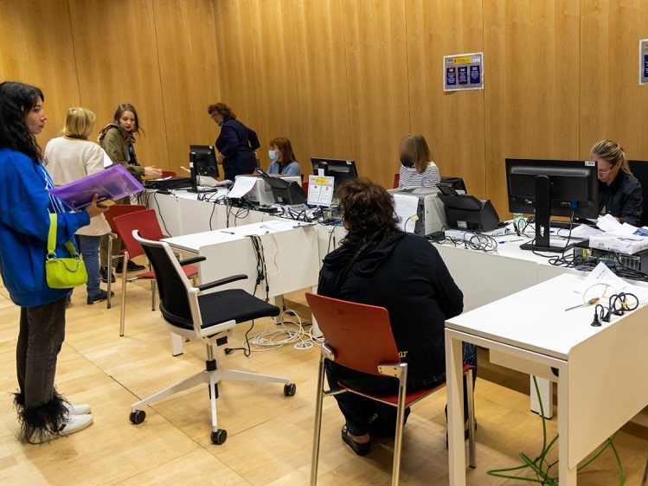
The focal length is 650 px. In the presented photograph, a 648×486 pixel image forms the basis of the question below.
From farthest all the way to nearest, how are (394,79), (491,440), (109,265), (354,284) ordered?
(394,79), (109,265), (491,440), (354,284)

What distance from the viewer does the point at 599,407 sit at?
203 cm

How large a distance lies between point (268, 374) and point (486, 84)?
3480 mm

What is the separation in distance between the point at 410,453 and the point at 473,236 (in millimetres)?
1257

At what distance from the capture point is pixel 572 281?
2.56m

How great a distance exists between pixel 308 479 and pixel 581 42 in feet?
13.1

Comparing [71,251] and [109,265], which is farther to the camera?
[109,265]

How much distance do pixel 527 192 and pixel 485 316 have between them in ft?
4.47

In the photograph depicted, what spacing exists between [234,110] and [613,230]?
267 inches

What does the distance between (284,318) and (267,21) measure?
4.82 m

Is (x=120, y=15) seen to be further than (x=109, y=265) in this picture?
Yes

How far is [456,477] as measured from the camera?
216 centimetres

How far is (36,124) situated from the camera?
2686mm

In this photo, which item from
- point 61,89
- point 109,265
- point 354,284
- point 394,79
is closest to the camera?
point 354,284

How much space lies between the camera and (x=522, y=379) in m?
3.31

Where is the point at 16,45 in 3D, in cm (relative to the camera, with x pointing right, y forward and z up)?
(-356, 753, 228)

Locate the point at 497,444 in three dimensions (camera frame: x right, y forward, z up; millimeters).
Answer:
(717, 2682, -832)

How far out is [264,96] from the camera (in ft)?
27.3

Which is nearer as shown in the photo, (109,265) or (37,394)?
(37,394)

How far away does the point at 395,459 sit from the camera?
215cm

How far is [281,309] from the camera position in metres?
4.47

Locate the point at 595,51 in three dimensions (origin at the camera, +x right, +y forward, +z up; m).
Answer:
(2.04, 4.89, 1.44)

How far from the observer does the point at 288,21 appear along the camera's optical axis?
7669 millimetres
